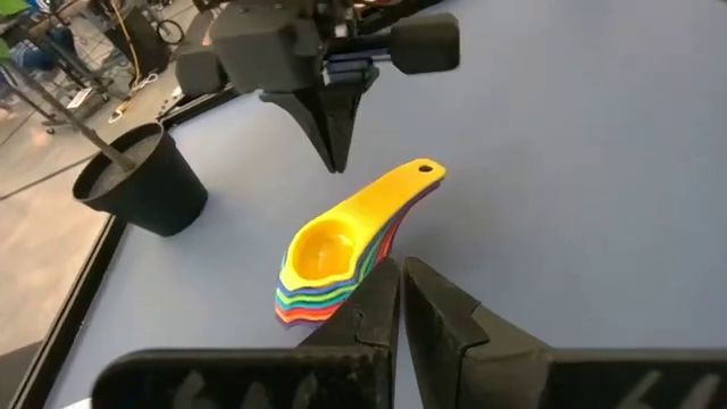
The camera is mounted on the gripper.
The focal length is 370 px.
(1) How much farther off is the surface at (x=235, y=103) than the surface at (x=426, y=142)?
Solution: 24.8 cm
(2) Need depth of the surface at (x=414, y=108) from the camera.
Solution: 42.3 cm
(3) Could you estimate how far the surface at (x=36, y=130) is from the camera?
Solution: 479.3 cm
(4) In terms of distance to the camera, which is greater: the surface at (x=56, y=241) or the surface at (x=474, y=66)?
Solution: The surface at (x=56, y=241)
(5) Between the surface at (x=158, y=81) and the surface at (x=56, y=241), what's the distance?
Solution: 222.8 cm
(6) Range to the surface at (x=158, y=81)?
Solution: 413.6 cm
(7) Tell me how far it is between the surface at (x=36, y=130) and the surface at (x=414, y=108).
Solution: 626.8 cm
